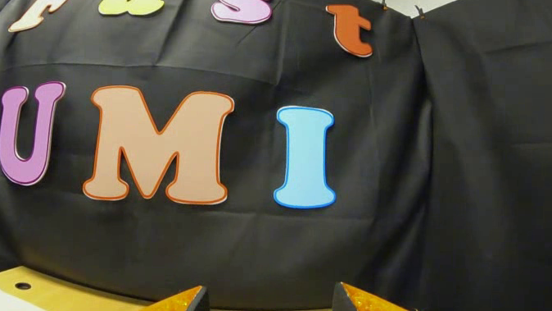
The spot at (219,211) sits 62 centimetres from the camera.
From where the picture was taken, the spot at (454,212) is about 73 centimetres away.
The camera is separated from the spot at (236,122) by 65 centimetres.
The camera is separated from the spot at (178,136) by 61 centimetres.
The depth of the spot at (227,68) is 66 centimetres.
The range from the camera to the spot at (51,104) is 51 centimetres.
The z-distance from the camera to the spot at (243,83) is 66 centimetres.
